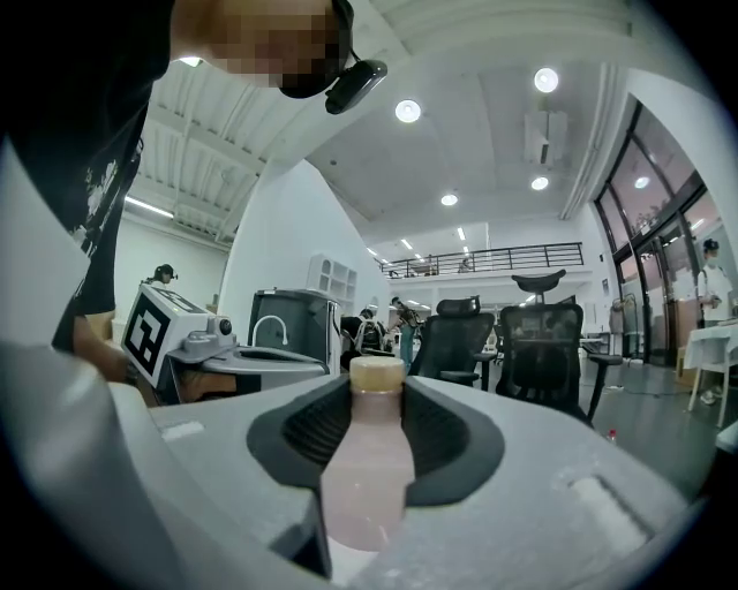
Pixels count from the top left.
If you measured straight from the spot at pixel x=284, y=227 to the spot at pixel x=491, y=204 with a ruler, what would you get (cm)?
643.2
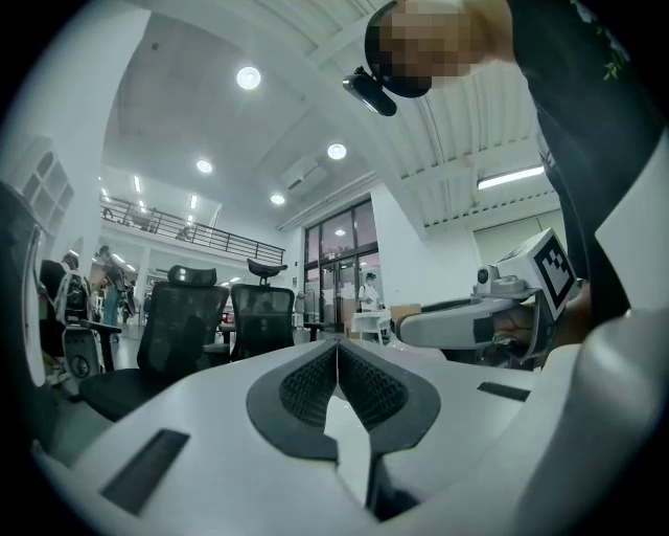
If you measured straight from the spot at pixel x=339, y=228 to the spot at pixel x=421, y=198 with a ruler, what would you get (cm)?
365.4
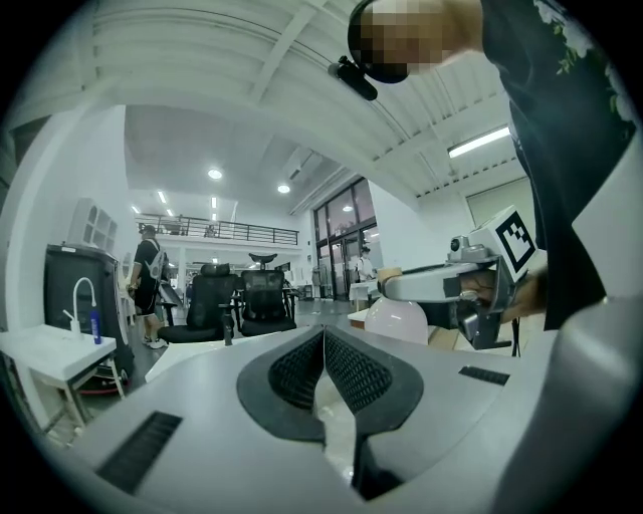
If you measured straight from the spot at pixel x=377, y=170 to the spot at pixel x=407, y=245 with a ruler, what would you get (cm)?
223.8
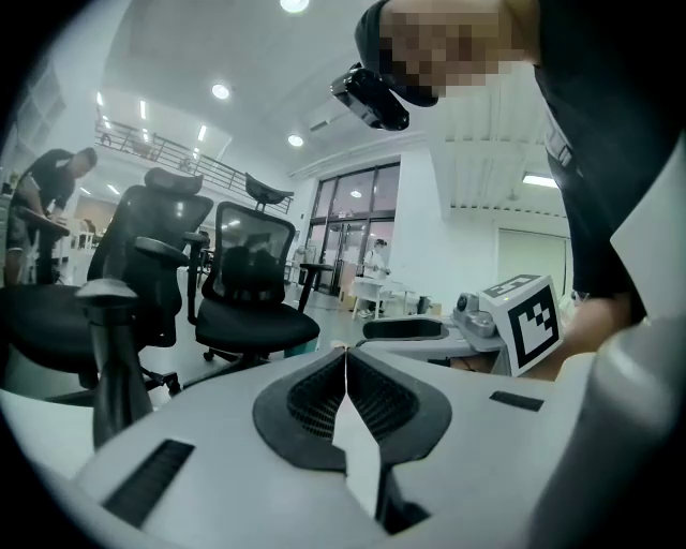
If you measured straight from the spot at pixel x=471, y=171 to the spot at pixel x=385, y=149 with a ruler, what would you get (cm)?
320.3
